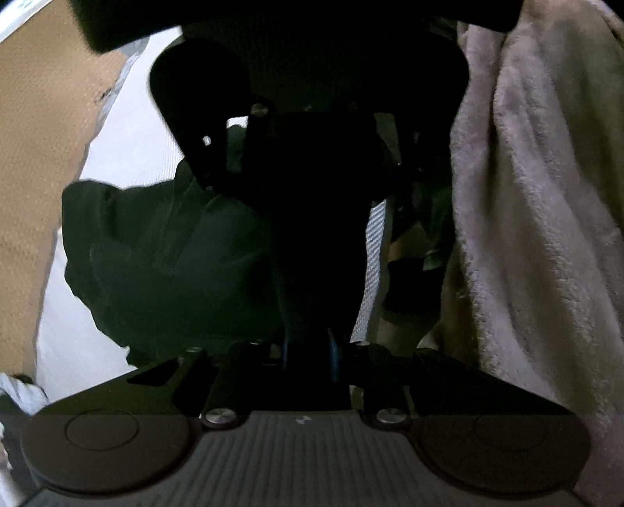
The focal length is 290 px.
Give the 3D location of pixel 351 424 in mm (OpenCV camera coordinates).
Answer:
(10, 38, 58)

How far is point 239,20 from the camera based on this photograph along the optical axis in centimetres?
7.2

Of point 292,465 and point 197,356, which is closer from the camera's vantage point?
point 292,465

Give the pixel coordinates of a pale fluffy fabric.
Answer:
(527, 234)

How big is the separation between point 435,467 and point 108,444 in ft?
0.224

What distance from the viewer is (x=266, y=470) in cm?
4.4

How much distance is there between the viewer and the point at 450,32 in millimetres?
70

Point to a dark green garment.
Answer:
(164, 257)

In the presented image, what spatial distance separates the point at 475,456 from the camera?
0.041m

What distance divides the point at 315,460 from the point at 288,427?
0.011 meters

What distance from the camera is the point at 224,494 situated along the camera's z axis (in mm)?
37

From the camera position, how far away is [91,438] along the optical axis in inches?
1.61

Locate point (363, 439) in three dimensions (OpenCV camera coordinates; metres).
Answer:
(0.012, 0.039, 0.053)

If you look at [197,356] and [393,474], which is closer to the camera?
[393,474]

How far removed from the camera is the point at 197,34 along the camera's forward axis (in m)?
0.074

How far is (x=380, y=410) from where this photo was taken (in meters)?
0.062
